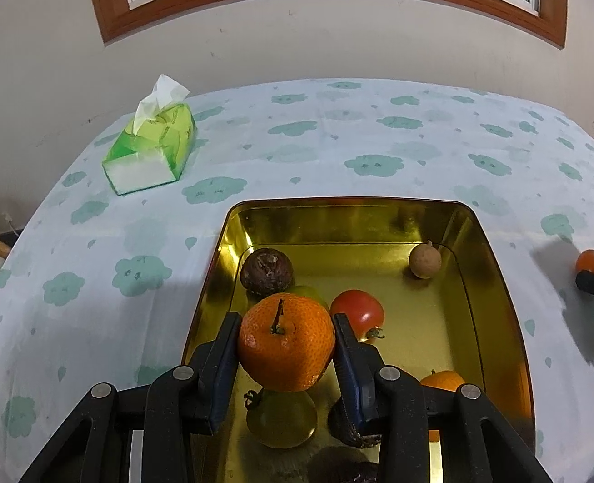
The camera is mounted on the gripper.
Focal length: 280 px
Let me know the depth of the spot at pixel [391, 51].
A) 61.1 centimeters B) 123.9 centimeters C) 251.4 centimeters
A

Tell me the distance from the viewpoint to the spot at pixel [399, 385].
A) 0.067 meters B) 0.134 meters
A

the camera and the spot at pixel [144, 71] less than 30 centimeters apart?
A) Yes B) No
B

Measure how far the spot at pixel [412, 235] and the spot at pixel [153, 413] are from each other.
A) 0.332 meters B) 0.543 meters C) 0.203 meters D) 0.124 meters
C

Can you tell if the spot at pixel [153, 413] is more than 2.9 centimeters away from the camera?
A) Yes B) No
A

